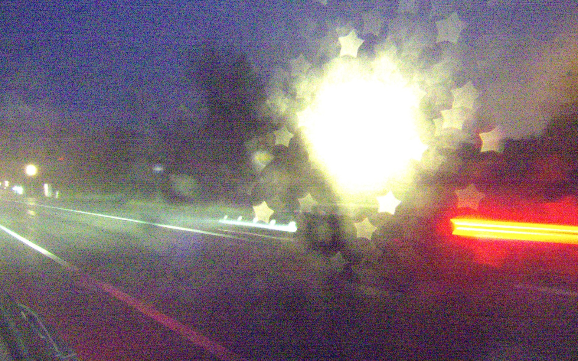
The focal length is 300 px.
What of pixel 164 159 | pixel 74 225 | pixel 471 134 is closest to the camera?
pixel 74 225

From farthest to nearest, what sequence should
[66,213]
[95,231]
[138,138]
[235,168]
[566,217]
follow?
[138,138], [235,168], [66,213], [95,231], [566,217]

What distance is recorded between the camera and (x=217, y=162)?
1605 inches

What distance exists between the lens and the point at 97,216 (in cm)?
1560

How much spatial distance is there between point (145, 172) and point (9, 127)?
41.8 metres

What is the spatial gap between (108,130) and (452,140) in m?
69.1

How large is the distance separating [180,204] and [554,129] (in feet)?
122

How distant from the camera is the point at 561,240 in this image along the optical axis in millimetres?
2455

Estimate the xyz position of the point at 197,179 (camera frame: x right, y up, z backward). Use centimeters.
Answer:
(-1116, 13, -3664)

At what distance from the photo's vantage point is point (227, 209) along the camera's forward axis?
1567cm

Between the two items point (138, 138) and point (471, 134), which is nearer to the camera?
point (138, 138)

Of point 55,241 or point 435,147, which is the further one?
point 435,147

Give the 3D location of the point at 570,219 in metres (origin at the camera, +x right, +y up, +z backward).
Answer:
(2.29, -0.31, -2.50)

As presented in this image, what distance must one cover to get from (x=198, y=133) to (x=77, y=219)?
24839 mm

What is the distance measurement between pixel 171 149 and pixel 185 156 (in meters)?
5.85

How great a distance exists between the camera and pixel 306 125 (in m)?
44.9

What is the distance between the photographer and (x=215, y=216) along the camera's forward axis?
15.5 m

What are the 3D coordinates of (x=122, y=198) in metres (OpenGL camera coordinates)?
(-20.11, -2.05, -36.10)

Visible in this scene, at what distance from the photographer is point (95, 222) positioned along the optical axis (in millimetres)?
12858

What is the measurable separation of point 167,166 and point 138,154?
945 cm

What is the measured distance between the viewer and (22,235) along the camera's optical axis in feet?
30.3

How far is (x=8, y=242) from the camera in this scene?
8.07 m

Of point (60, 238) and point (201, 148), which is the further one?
point (201, 148)
